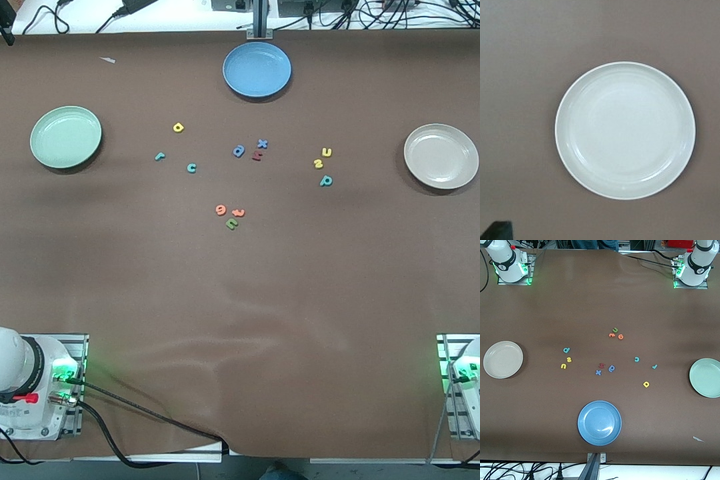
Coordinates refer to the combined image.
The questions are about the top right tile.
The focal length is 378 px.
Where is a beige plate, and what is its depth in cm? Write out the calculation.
Position in the image: (625, 130)
Edges: (555, 131), (696, 131)
Span in pixels = 696 − 555 = 141 px
Real span ≈ 20.1 cm
Depth = focal length × real span ÷ span in pixels = 378 × 20.1 ÷ 141 = 53.9 cm
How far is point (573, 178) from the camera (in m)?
0.566
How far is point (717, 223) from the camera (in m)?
0.568
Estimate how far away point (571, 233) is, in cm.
57.3
